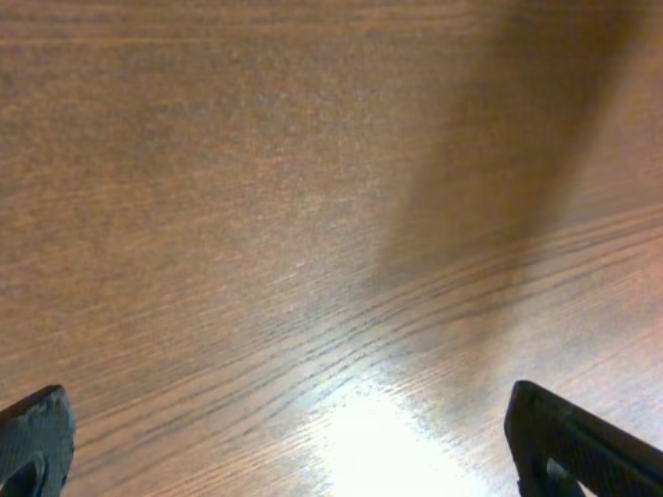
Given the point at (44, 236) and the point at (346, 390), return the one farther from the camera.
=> the point at (346, 390)
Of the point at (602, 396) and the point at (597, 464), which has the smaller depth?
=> the point at (597, 464)
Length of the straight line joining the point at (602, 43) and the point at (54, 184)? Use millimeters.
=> approximately 366 millimeters
